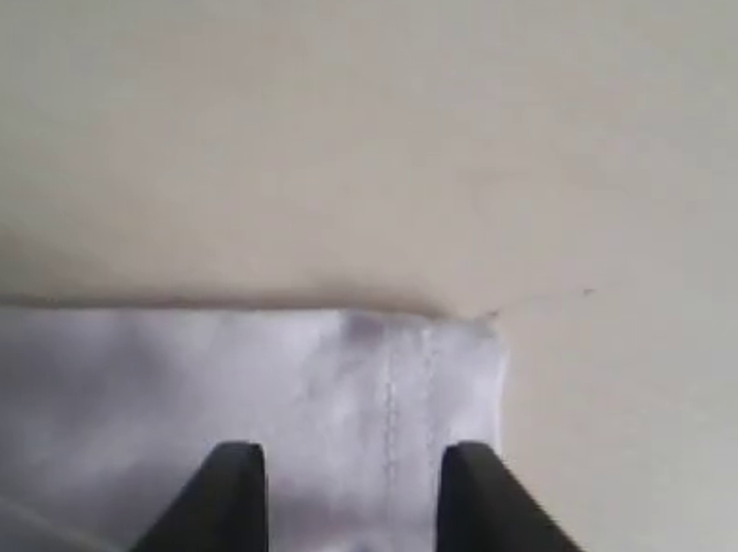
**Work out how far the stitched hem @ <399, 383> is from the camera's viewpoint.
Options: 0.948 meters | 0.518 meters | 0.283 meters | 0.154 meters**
0.154 meters

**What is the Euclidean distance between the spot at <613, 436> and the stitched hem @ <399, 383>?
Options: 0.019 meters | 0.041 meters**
0.041 meters

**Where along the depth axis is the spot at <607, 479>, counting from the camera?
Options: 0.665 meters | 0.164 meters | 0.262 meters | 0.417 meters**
0.164 meters

